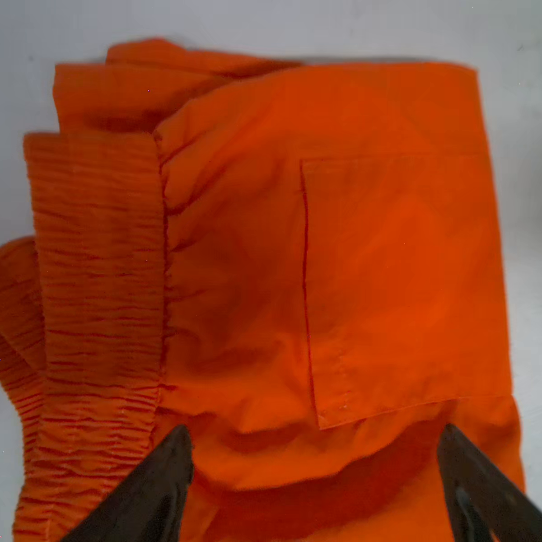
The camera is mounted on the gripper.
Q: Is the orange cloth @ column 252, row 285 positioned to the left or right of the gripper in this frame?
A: left
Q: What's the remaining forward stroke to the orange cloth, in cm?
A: 8.2 cm
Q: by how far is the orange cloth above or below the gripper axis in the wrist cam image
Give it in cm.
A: 0.4 cm up
